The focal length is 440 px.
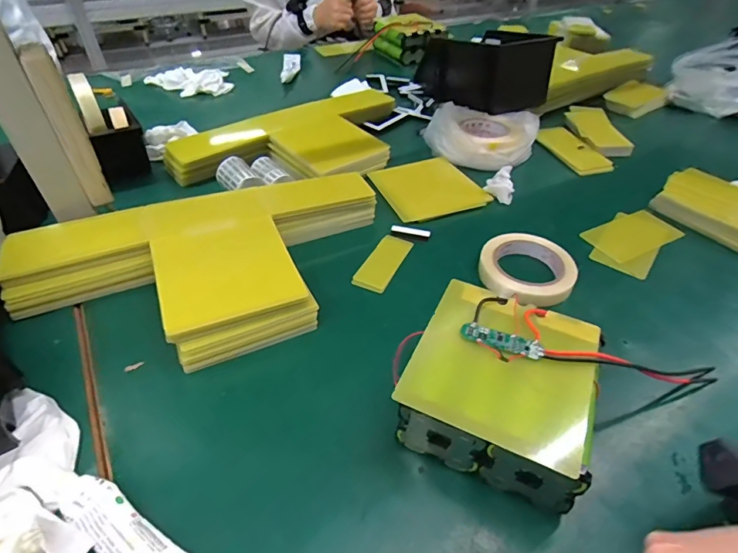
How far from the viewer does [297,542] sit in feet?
1.042

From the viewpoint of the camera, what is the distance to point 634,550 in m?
0.317

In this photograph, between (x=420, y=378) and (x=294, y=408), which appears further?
(x=294, y=408)

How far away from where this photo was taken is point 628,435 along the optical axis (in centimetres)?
37.8

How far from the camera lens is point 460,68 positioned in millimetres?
817

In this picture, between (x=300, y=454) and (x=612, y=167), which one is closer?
(x=300, y=454)

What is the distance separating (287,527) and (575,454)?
214mm

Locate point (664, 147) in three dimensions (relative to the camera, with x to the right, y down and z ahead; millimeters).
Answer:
(594, -261, 870)

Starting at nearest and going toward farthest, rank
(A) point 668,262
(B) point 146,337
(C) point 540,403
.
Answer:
(C) point 540,403 < (B) point 146,337 < (A) point 668,262

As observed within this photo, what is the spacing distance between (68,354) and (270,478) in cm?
24.3

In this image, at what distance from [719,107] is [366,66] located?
762 mm

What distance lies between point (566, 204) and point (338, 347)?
17.22 inches

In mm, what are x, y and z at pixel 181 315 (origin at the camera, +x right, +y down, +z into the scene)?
(-174, 36, 410)

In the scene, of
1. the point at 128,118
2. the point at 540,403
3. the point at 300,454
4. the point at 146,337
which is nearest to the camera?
the point at 540,403

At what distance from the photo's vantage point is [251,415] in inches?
15.43

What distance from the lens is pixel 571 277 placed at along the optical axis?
19.92 inches

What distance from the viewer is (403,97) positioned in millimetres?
896

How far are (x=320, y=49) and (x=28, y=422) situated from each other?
1.031 metres

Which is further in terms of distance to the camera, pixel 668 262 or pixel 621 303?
pixel 668 262

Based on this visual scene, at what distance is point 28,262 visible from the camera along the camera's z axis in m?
0.465

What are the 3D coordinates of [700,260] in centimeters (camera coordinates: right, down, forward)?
(42.4, -2.0, 55.2)

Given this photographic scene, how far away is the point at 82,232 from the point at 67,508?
0.293 metres

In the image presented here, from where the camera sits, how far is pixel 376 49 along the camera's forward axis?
1086mm
